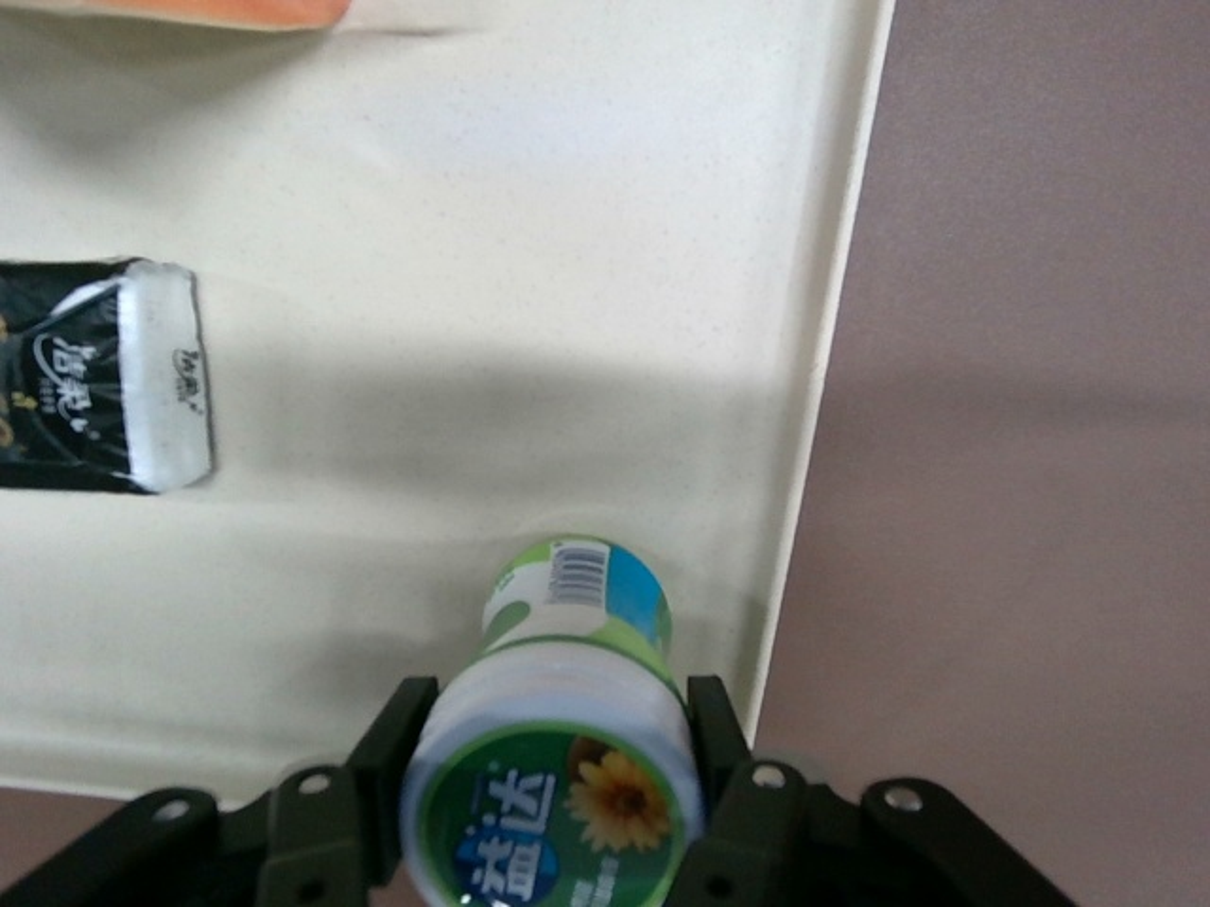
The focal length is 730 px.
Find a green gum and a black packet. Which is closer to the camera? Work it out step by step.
Green gum: pixel (558, 756), depth ≈ 12.1 cm
Black packet: pixel (104, 378), depth ≈ 16.2 cm
Depths: 12.1 < 16.2
Closer to the camera: green gum
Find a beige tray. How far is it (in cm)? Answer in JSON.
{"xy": [473, 246], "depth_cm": 18.1}
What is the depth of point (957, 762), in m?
0.216
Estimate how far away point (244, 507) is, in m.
0.199
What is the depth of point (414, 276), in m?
0.183
